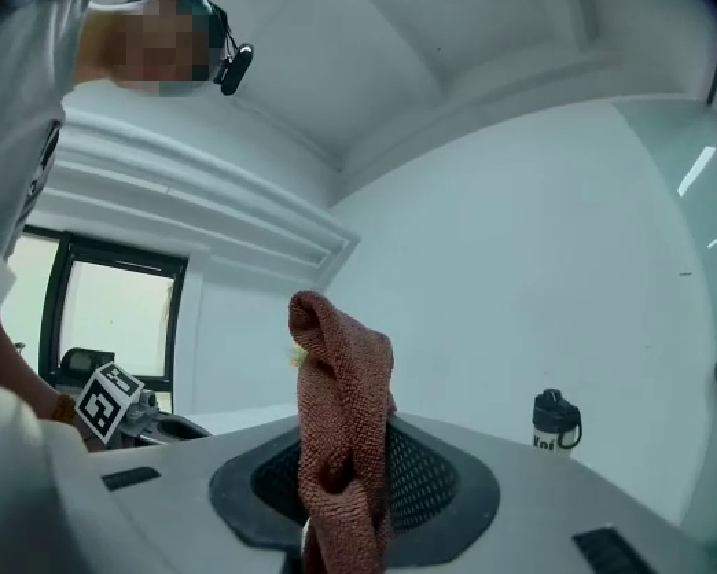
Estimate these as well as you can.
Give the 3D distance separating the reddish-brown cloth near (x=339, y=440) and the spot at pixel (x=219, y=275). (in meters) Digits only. 1.473
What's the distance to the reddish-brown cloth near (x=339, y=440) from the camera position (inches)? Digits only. 2.7
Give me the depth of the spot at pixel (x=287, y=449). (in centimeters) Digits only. 6.1
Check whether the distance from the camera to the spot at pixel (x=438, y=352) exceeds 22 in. Yes.
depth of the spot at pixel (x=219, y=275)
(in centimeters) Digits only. 121.9
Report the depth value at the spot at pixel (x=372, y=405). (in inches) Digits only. 3.1
